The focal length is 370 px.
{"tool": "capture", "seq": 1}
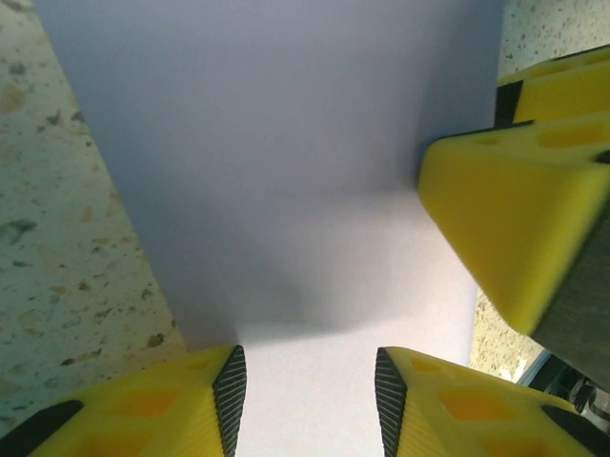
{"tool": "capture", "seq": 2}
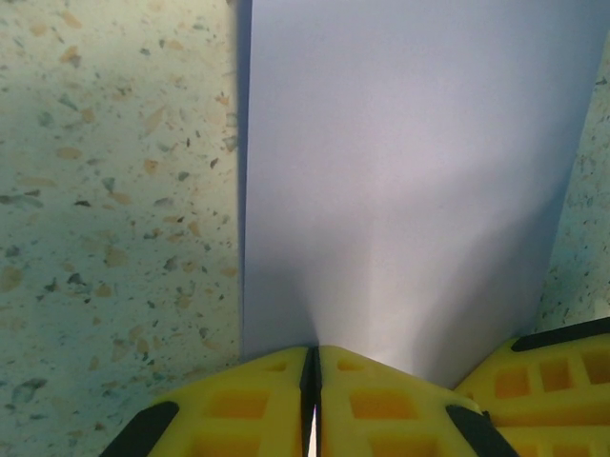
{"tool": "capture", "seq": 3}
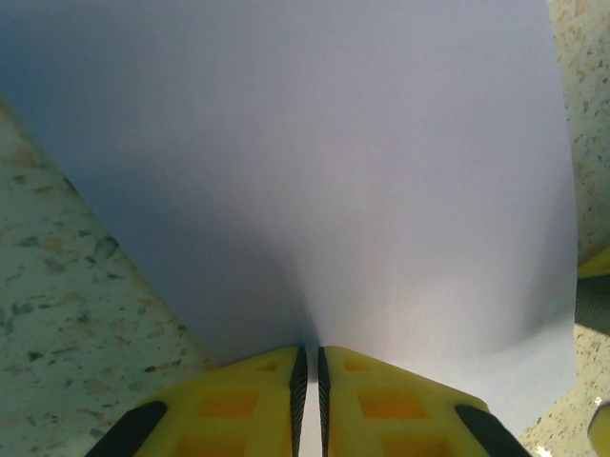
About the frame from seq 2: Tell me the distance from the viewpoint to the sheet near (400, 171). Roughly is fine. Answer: Approximately 91mm
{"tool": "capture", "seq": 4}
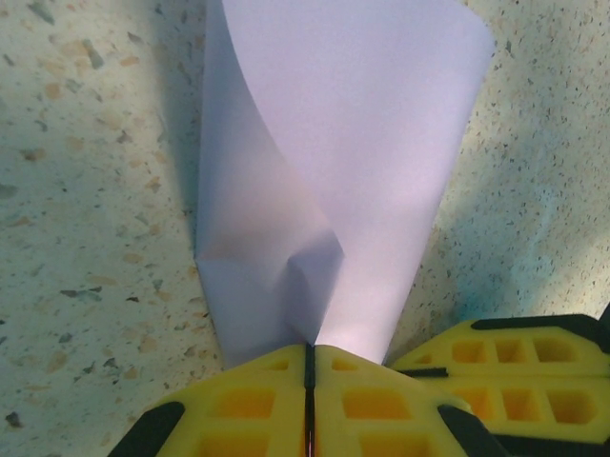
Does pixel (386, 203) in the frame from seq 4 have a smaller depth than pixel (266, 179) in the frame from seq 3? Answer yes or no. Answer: No
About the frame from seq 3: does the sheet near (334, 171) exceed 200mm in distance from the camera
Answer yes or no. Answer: No
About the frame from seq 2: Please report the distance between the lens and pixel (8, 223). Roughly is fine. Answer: Approximately 61mm
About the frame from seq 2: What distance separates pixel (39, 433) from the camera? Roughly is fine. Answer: Approximately 71mm
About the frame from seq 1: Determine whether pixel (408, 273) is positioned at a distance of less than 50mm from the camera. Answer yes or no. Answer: No
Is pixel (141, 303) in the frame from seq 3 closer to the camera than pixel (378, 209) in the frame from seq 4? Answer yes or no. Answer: Yes
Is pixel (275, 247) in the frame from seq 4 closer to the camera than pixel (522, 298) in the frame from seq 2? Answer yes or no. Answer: Yes
